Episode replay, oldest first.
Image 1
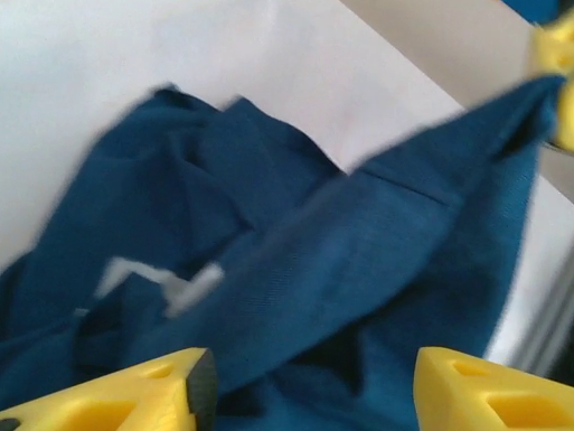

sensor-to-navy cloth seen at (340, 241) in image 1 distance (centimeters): 12.4
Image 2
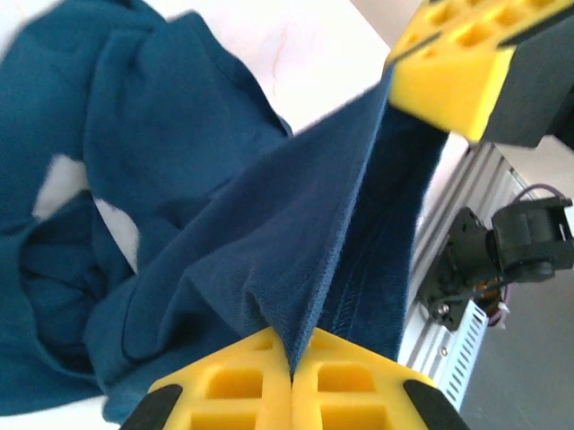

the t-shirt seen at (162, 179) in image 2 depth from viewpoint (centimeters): 30.1
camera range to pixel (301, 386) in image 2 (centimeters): 6.3
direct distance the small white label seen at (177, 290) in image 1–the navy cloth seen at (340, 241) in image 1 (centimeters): 25.2
